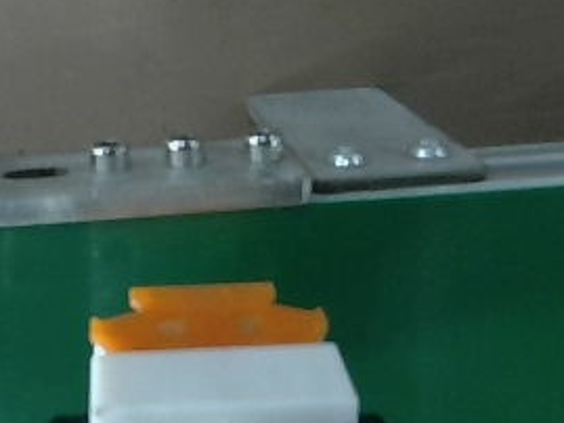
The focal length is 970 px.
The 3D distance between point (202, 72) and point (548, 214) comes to 9.0 cm.
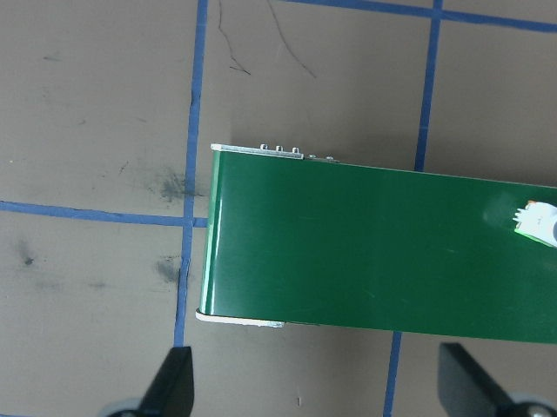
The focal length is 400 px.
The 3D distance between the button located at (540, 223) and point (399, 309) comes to 15.0 cm.
